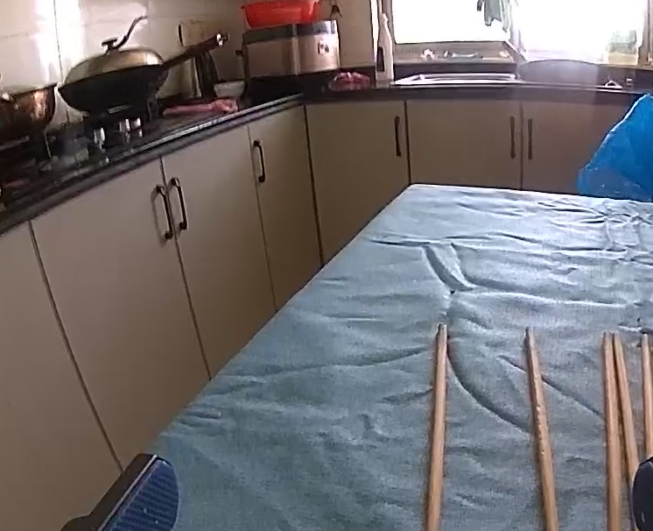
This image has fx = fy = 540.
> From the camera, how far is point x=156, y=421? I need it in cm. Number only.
121.6
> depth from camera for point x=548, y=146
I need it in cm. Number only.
153.9
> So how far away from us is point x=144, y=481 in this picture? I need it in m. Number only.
0.097
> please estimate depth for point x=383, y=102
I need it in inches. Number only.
67.0
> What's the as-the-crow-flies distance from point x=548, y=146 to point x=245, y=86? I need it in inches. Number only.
42.3
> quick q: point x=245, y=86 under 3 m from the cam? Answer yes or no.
yes
